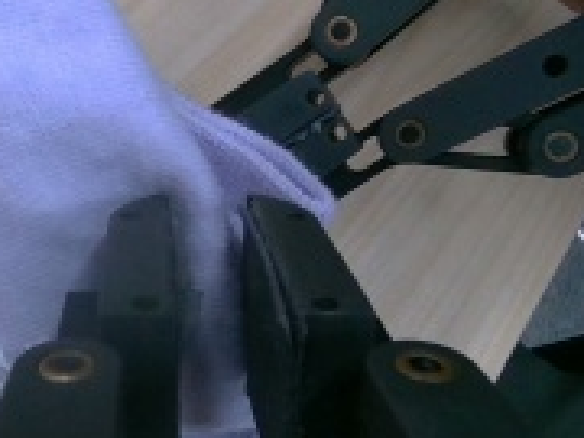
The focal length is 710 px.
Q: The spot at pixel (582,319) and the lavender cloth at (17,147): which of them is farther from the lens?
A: The spot at pixel (582,319)
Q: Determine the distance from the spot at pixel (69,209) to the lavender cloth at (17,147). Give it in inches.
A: 0.4 inches
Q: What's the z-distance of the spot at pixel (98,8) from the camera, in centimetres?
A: 8.9 centimetres
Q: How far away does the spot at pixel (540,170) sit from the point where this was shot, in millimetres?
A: 120 millimetres
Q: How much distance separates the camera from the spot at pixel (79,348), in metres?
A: 0.065 metres
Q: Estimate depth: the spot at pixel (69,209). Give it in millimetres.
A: 87 millimetres
